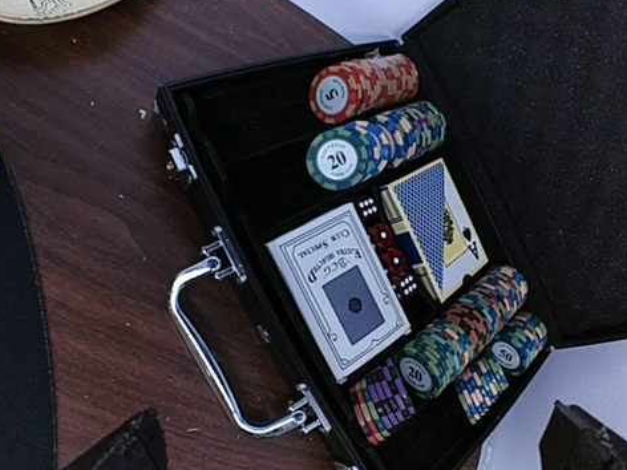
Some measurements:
hand lateral shift for the black hinged case at pixel (585,125): right: 16.1 centimeters
end effector to the black hinged case at pixel (585,125) axial: 21.9 centimeters
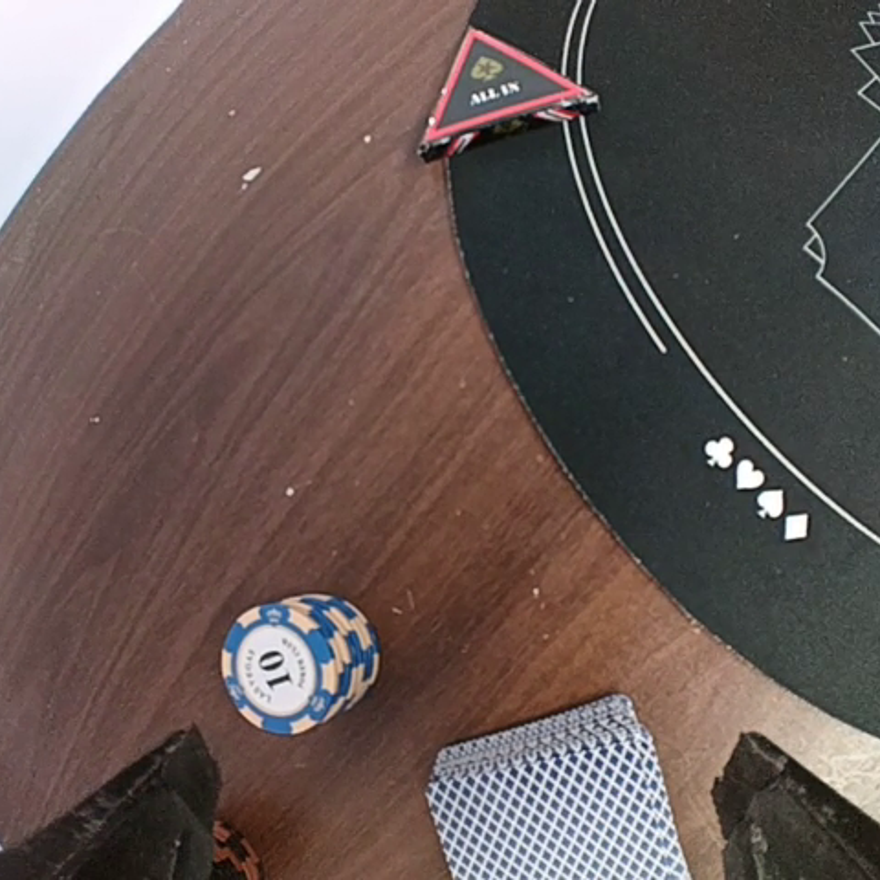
hand lateral shift for the card deck at pixel (554,807): right: 2.5 centimeters
end effector to the card deck at pixel (554,807) axial: 3.6 centimeters
